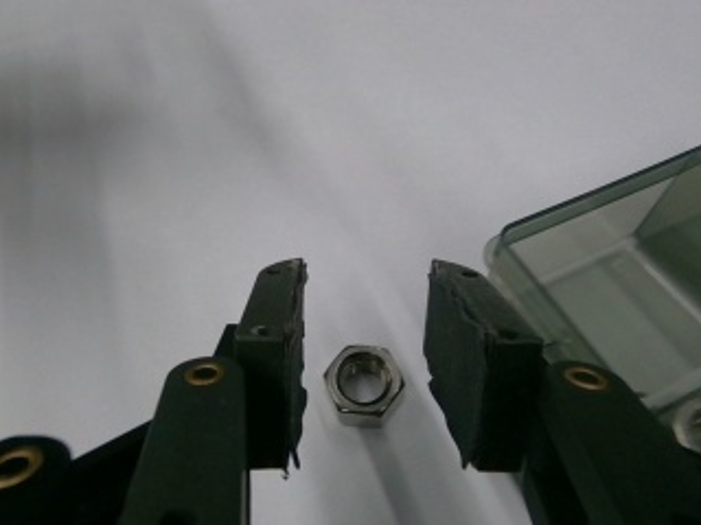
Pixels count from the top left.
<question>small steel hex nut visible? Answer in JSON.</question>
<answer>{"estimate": true}</answer>
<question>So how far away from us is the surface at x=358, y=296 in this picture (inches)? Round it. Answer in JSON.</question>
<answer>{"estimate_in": 6}</answer>
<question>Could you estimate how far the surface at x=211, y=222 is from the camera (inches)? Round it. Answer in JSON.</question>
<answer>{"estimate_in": 7}</answer>
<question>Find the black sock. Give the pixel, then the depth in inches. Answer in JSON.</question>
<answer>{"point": null, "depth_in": null}</answer>
